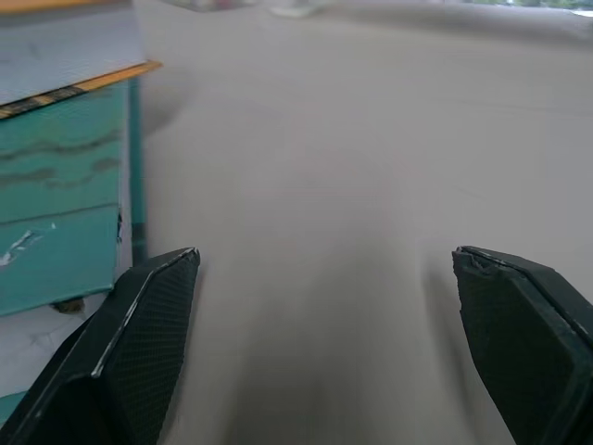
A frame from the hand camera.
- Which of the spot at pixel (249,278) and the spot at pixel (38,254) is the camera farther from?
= spot at pixel (249,278)
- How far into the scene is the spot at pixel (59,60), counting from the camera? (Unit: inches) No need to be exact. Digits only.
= 5
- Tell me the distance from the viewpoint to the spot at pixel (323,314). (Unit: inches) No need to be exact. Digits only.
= 4
